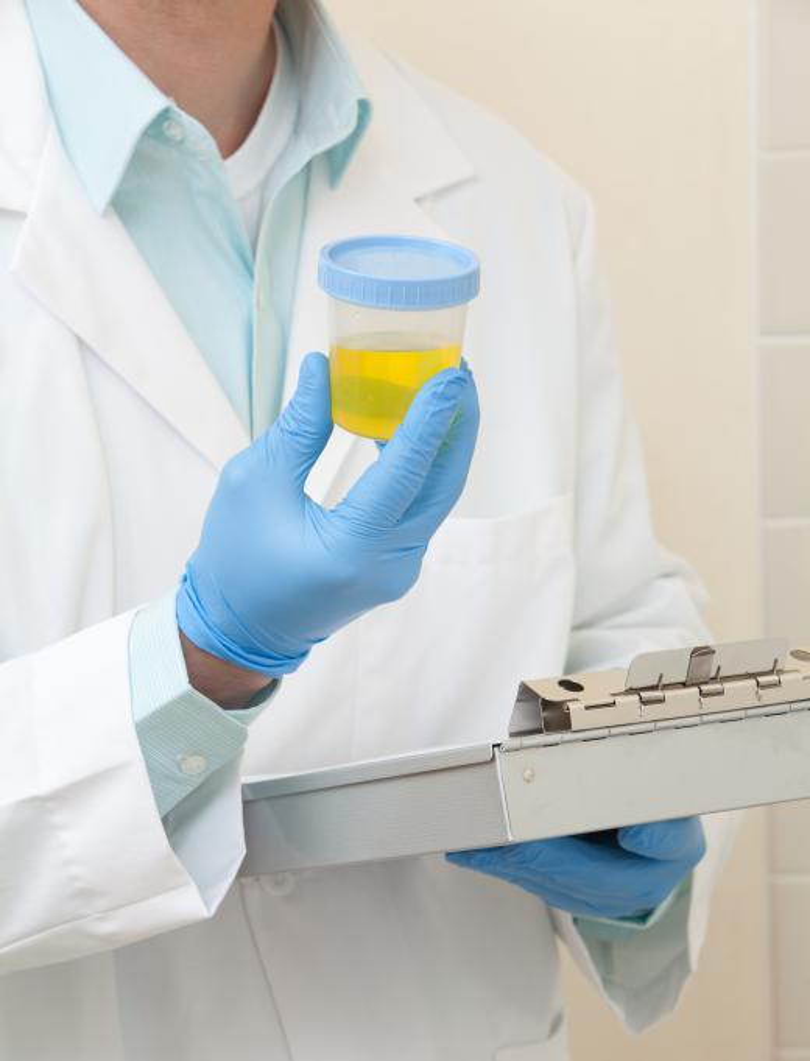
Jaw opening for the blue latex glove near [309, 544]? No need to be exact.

roughly 89 mm

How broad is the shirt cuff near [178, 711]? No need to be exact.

roughly 64 mm

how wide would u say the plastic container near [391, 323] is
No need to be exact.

roughly 64 mm

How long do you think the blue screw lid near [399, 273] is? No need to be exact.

roughly 68 mm

